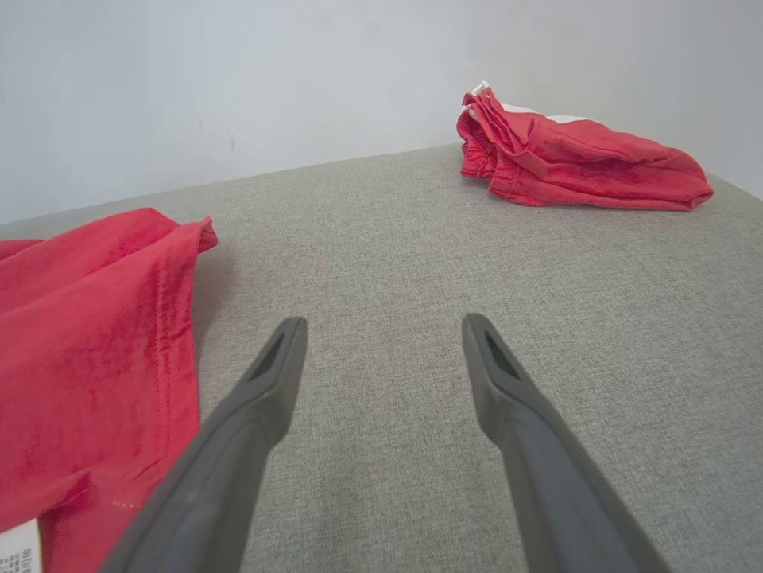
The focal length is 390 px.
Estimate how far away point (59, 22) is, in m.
0.448
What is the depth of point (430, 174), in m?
0.363
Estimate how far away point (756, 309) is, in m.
0.196
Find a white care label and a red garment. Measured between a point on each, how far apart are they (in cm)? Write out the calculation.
White care label: pixel (10, 550), depth ≈ 13.6 cm
Red garment: pixel (551, 164), depth ≈ 27.7 cm
Offset across the image ≈ 31.5 cm
Depth offset = 27.7 - 13.6 = 14.1 cm
Straight-line distance = sqrt(offset across the image^2 + depth offset^2) = sqrt(31.5^2 + 14.1^2) = 34.5 cm
